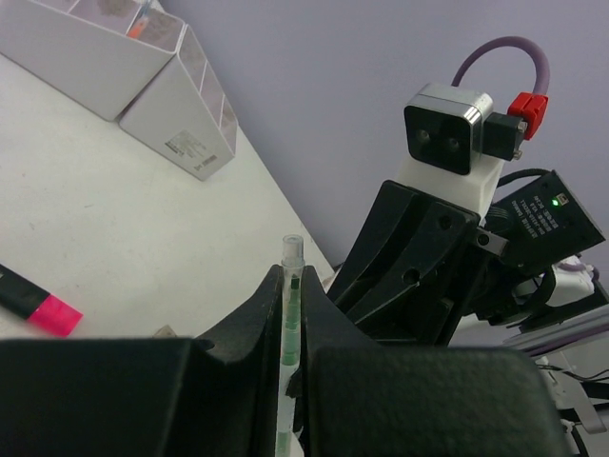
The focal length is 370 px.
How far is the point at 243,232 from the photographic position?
58.6 centimetres

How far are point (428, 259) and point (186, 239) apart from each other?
14.46 inches

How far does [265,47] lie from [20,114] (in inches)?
18.85

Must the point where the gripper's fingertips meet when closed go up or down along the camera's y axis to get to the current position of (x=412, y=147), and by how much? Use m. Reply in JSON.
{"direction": "up", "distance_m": 0.074}

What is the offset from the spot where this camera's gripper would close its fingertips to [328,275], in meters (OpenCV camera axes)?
(0.045, 0.064, 0.590)

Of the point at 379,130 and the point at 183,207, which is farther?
the point at 379,130

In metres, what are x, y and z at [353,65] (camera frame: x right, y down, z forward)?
(0.081, -0.310, 0.690)

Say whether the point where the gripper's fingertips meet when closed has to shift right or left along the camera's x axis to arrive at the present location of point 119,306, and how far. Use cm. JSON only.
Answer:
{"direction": "left", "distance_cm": 18.2}

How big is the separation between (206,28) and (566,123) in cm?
70.2

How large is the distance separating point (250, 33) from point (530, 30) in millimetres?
501

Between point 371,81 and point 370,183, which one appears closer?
point 371,81

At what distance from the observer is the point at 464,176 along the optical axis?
0.679 ft

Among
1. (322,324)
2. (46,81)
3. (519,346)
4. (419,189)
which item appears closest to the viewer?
(322,324)

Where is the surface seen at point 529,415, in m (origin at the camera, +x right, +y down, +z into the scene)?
(0.018, 0.015, 0.031)

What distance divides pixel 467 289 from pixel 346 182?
22.02 inches

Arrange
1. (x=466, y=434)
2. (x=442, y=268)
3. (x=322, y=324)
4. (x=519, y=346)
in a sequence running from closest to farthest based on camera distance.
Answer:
(x=466, y=434) → (x=322, y=324) → (x=442, y=268) → (x=519, y=346)

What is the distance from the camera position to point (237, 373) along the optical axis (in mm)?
54

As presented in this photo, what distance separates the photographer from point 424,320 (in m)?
0.206

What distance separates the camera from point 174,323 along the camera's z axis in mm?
407

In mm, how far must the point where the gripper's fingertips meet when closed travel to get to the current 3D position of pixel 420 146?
122

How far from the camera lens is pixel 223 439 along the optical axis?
5.8 centimetres

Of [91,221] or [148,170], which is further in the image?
[148,170]

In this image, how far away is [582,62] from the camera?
577 millimetres

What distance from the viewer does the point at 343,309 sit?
193 millimetres

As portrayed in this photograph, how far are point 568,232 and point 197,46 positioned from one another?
1.599 ft

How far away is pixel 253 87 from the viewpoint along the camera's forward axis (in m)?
0.764

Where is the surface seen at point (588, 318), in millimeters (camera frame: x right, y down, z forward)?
(453, 142, 597)
